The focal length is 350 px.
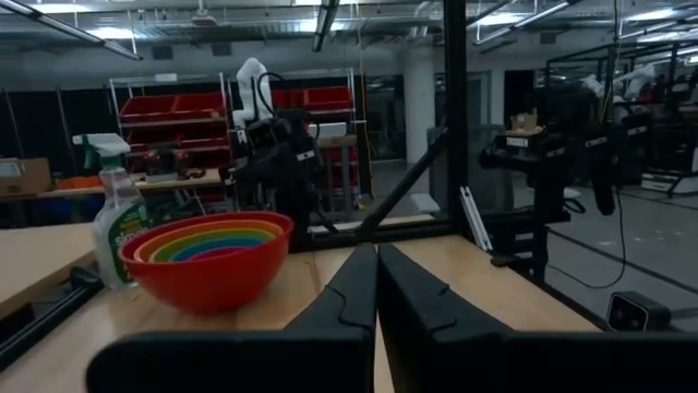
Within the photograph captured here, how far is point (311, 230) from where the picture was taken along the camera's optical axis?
30.30 inches

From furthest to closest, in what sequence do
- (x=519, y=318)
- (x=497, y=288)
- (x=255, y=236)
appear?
1. (x=255, y=236)
2. (x=497, y=288)
3. (x=519, y=318)

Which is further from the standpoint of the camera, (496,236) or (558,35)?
(558,35)

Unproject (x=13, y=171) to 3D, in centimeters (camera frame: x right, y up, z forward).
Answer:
(-233.3, 19.2, 241.3)

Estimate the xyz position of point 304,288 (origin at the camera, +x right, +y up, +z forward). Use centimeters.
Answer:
(-7.7, -14.6, 57.9)

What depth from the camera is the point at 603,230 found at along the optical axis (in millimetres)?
3124

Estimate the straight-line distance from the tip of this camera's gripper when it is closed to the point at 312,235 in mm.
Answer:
670

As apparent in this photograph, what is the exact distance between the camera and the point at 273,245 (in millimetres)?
507

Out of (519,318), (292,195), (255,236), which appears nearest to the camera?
(519,318)

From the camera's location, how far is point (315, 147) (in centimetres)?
59.2

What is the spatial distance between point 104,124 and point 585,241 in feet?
17.454

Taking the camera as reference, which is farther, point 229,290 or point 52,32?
point 52,32

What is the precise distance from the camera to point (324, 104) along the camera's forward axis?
14.040ft

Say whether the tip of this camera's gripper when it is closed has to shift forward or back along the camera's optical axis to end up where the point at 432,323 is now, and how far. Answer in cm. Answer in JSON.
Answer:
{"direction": "back", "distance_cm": 4.8}

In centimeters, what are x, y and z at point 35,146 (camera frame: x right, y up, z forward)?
(-368.4, 61.7, 407.0)

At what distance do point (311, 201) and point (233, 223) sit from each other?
0.542 ft

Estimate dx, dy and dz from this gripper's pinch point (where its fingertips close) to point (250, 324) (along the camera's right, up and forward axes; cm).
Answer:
(-15.0, -15.3, 37.7)

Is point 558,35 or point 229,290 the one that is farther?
point 558,35

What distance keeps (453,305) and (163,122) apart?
4.157 m

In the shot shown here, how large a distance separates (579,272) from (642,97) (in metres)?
2.730

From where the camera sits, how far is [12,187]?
242.0cm

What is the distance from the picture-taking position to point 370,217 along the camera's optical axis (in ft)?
2.514

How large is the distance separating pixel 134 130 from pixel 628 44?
19.574 feet

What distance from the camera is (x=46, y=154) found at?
410.3 centimetres

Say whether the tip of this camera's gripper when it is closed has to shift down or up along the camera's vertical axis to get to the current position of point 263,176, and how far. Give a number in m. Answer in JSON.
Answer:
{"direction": "up", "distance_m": 0.056}

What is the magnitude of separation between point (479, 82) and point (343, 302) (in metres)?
5.538

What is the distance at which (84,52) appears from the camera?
4471mm
